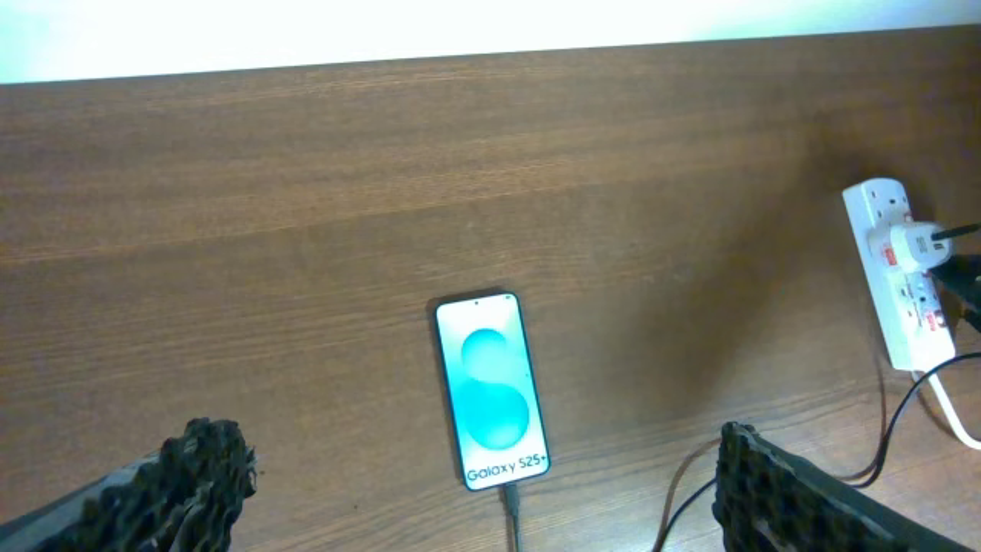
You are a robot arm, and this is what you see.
Looking at this frame, how far are the fingertips from the phone?
(a) 88 mm
(b) 173 mm
(c) 45 mm
(d) 338 mm
=> d
